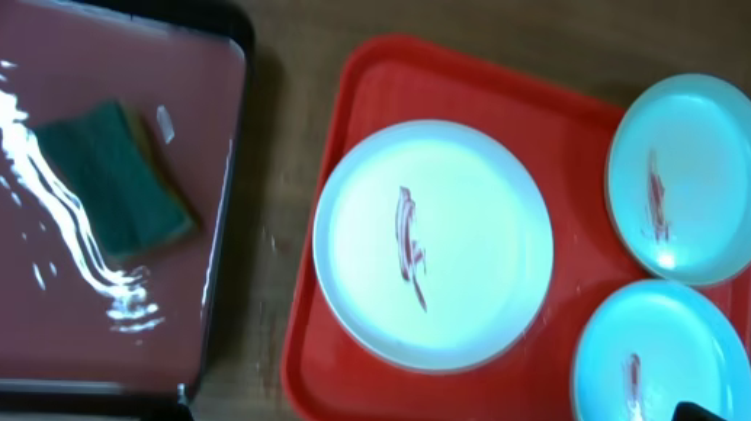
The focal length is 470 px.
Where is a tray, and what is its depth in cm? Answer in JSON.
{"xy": [496, 407], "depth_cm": 36.8}
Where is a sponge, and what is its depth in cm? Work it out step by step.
Pixel: (95, 147)
Edges: (80, 117), (151, 248)
Span in the image = sqrt((151 - 80)^2 + (248 - 117)^2) = 149 px
Physical span ≈ 9.1 cm
Distance = focal length * physical span / span in the image = 470 * 9.1 / 149 = 28.7 cm
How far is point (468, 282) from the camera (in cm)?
37.2
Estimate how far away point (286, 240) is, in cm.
33.8
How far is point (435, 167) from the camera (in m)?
0.370
